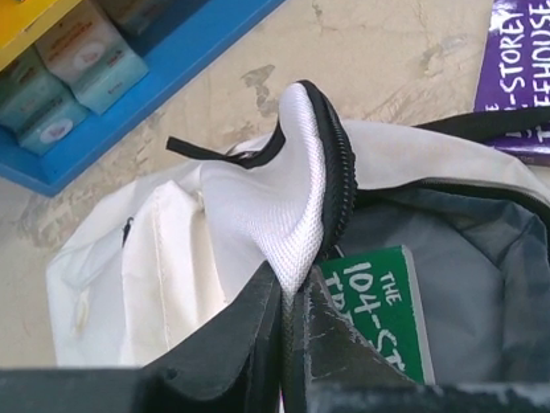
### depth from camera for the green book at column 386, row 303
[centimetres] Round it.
29 cm

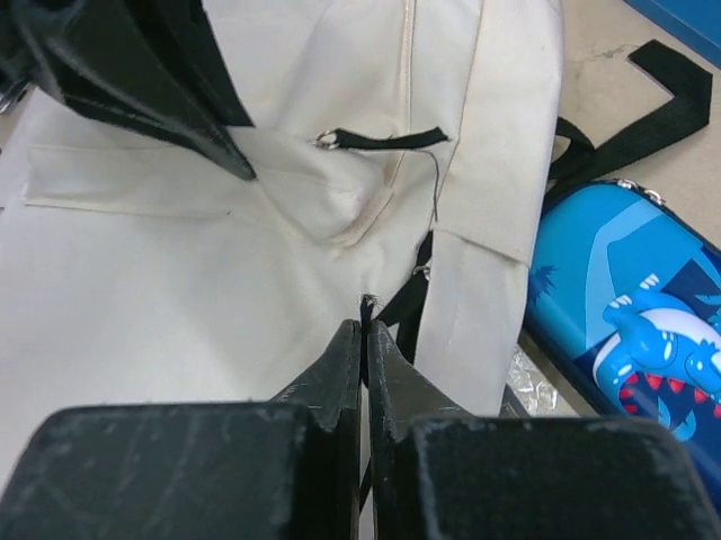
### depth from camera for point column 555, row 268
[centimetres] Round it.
23 cm

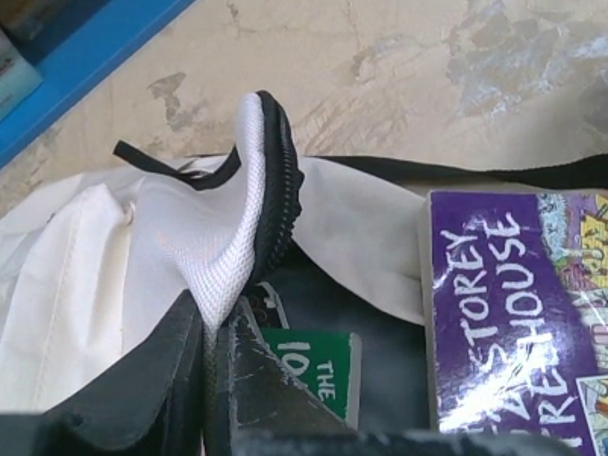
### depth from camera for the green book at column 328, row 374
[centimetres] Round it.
30 cm

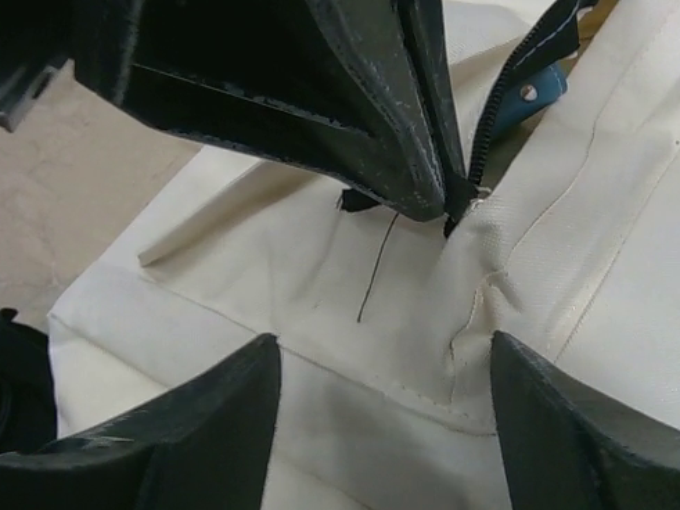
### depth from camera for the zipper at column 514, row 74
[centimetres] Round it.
17 cm

